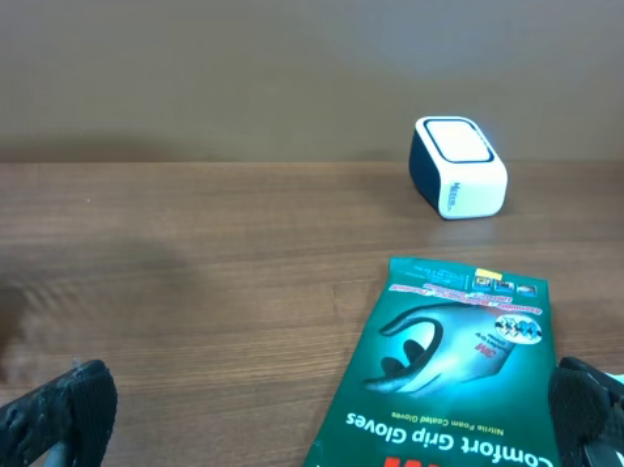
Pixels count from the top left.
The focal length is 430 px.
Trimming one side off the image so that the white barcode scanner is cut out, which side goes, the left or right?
right
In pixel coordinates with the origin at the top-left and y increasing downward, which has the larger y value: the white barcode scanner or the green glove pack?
the green glove pack
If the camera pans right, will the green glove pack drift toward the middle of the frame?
yes
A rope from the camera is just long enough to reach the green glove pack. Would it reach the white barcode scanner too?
no
